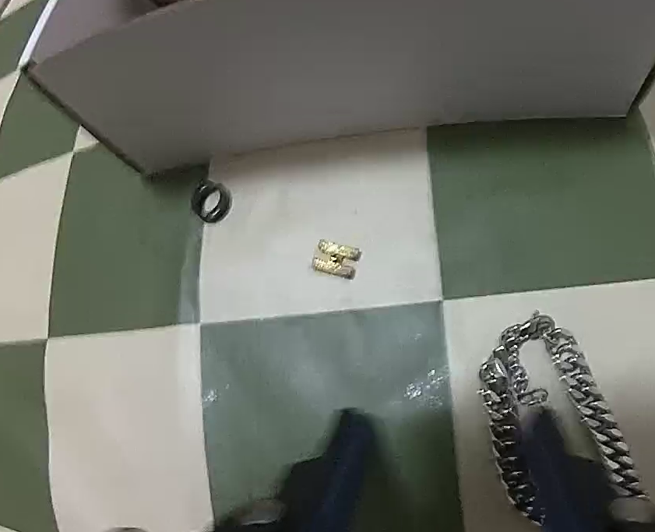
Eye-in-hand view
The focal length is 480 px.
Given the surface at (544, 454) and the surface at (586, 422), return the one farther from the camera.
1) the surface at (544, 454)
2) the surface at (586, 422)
2) the surface at (586, 422)
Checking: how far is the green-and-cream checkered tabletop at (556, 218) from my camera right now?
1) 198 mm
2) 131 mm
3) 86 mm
2) 131 mm
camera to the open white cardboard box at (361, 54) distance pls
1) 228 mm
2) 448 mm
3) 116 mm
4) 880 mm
3) 116 mm
